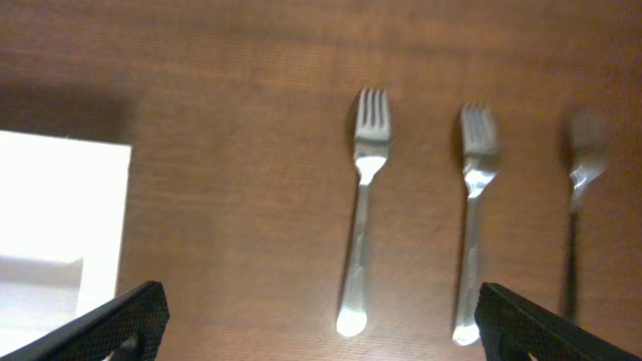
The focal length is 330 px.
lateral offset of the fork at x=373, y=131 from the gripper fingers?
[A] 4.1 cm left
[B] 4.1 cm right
B
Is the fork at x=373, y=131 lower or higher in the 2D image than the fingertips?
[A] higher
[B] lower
A
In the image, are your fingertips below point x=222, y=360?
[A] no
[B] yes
A
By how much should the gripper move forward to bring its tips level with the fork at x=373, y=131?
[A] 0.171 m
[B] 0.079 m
A
